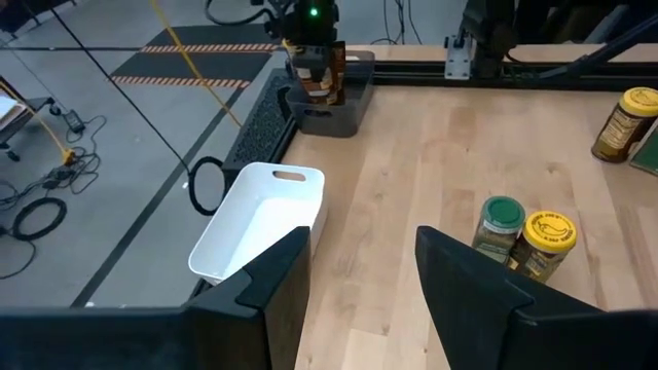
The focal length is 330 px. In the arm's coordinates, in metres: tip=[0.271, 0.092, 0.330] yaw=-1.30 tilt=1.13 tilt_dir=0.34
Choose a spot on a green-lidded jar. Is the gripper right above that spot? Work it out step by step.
Green-lidded jar: at (504, 214)
Where the gripper would land: below the image
Error right in the image ~ 0.151 m
Error up in the image ~ 0.177 m
Image right, in the arm's axes = (cos(yaw), sin(yaw)) = (cos(-1.30), sin(-1.30)) = (0.267, -0.964)
Image up, in the arm's axes = (-sin(yaw), cos(yaw)) = (0.964, 0.267)
Move = error right * image right + error up * image up = 0.151 * (0.267, -0.964) + 0.177 * (0.964, 0.267) = (0.211, -0.098) m
New position = tip + move = (0.271, 0.092) + (0.211, -0.098) = (0.482, -0.006) m
Distance to move = sqrt(0.211**2 + (-0.098)**2) = 0.233 m
Lined up (within 0.02 m)? 0.233 >= 0.02, so no
